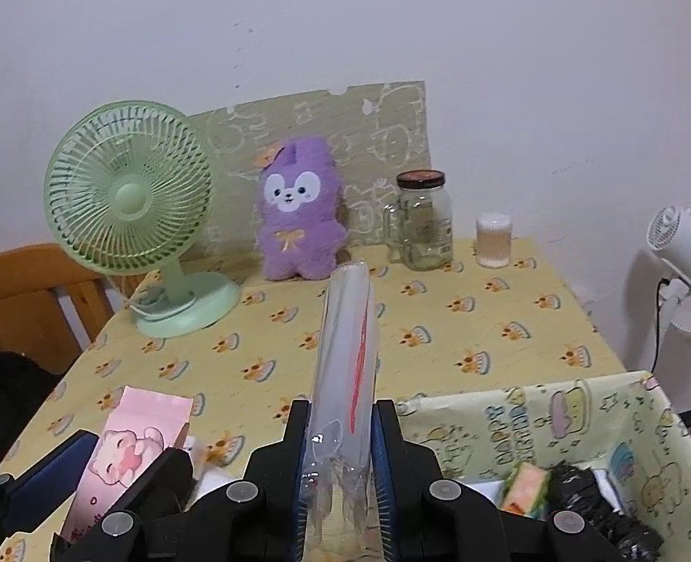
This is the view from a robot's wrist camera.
The photo places pixel (166, 538) at a depth of 61 mm.
The distance from the camera to pixel (396, 474) is 82 mm.
Looking through the camera, pixel (414, 254) is about 598 mm away.
Measured from the camera, pixel (376, 282) is 589 mm away.
Between pixel (632, 127) and pixel (175, 173), the nearer to the camera turns out to be pixel (175, 173).
From the lens, pixel (92, 24) is about 528 mm away.
Between pixel (92, 24) and pixel (175, 173), the distance is 456 mm.
